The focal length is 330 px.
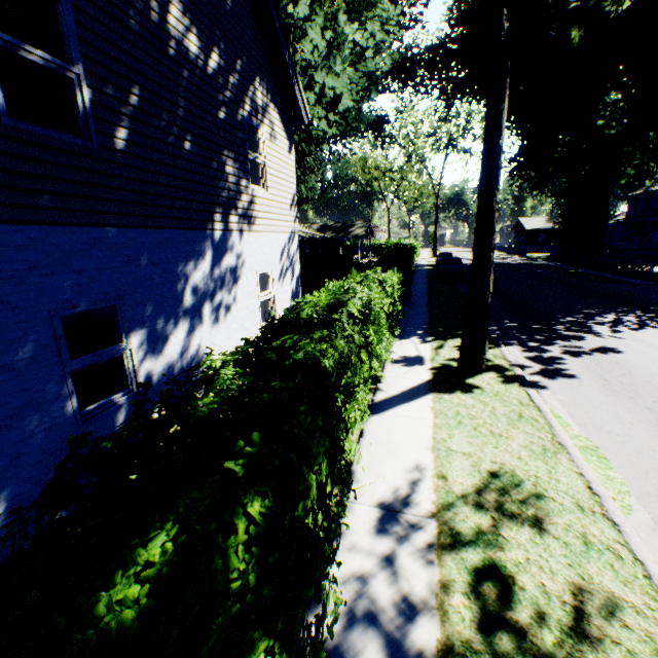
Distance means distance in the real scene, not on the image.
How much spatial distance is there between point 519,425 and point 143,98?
7.96m

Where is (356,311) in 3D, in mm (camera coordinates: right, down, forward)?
(509, -336, 6141)

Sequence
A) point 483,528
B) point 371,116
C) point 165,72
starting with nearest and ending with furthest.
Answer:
point 483,528, point 165,72, point 371,116

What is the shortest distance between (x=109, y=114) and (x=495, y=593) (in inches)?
278

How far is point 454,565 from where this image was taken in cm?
328

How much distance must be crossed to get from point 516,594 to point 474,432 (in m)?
2.70

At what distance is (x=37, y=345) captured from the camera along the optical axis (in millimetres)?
3711

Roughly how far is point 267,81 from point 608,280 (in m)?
25.9

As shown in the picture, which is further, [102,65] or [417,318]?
[417,318]

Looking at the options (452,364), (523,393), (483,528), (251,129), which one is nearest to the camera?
(483,528)

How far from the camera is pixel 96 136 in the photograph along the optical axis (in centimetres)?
424

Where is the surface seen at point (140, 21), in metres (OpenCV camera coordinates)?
(-2.74, -4.48, 4.79)

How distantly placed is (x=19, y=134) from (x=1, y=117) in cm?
17

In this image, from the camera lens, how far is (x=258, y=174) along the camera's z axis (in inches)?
423

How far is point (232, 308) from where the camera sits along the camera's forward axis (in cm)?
749

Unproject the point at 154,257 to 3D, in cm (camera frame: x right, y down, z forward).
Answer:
(-278, -114, 526)

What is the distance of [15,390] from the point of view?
139 inches

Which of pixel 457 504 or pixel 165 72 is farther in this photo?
pixel 165 72

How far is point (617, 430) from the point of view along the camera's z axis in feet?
18.6

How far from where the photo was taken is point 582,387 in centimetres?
730

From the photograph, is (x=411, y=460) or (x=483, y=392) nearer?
(x=411, y=460)

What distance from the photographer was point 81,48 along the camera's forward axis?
4.02 m

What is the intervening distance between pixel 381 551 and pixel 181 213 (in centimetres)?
586
